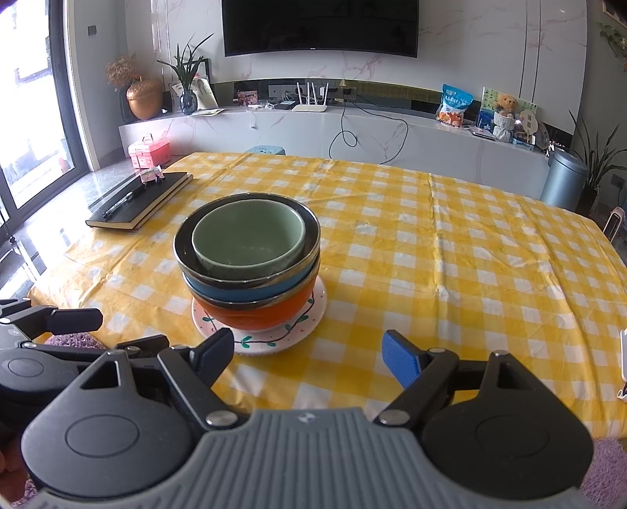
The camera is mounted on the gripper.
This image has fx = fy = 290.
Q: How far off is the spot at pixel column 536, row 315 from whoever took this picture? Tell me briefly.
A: Close to 30.6 cm.
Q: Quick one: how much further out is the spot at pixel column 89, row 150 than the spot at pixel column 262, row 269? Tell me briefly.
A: About 165.1 cm further away.
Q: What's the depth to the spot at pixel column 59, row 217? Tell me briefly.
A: 147.3 cm, roughly.
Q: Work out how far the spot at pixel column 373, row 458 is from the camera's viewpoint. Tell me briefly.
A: 4.4 cm or so.
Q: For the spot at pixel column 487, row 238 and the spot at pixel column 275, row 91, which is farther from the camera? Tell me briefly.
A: The spot at pixel column 275, row 91 is further.
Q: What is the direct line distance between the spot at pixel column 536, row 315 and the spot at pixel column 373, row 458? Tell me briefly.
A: The distance is about 39.8 cm.
